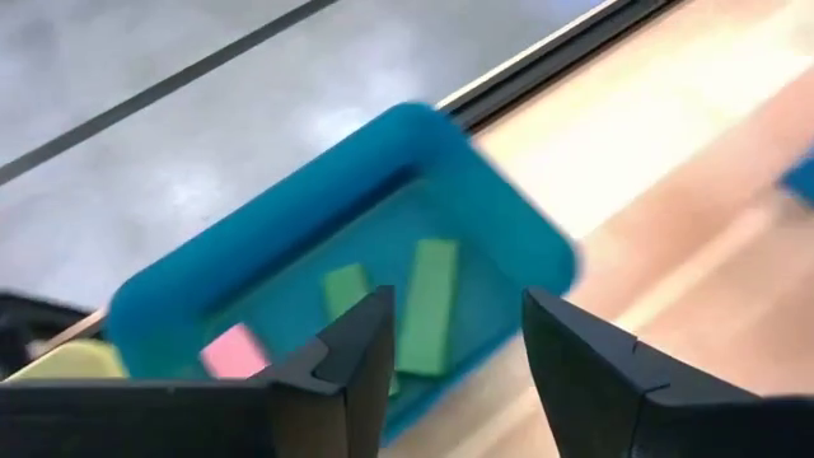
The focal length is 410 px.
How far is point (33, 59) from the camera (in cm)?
153.0
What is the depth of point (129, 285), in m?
0.183
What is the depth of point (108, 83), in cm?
145.4
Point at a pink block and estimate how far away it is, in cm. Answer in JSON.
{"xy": [232, 350], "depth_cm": 22.2}
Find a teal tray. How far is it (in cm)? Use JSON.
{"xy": [256, 256], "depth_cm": 22.8}
